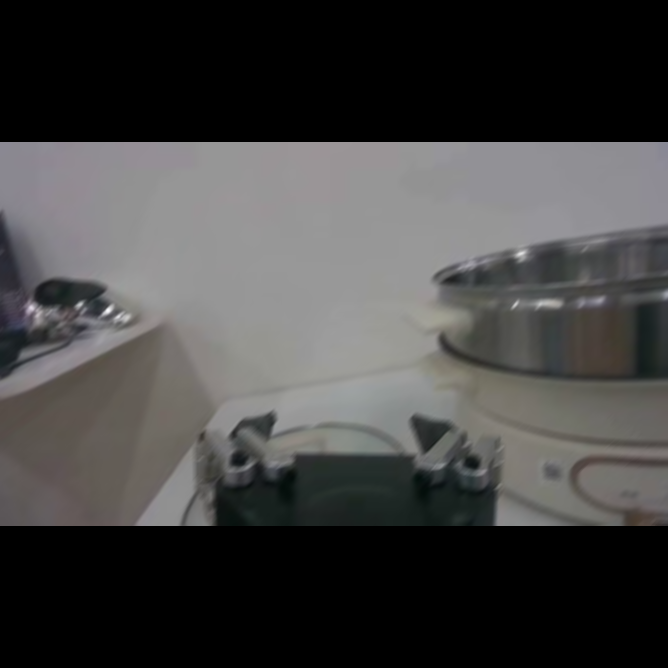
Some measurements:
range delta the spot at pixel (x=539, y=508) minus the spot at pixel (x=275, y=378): -16.3 in
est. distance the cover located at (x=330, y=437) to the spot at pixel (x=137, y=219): 21.8 in
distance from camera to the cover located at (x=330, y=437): 21.5 in
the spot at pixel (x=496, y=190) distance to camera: 25.5 in
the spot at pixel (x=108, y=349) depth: 21.8 in
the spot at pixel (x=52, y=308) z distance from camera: 25.1 in
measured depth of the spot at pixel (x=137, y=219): 26.9 in
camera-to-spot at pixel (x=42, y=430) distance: 31.7 in
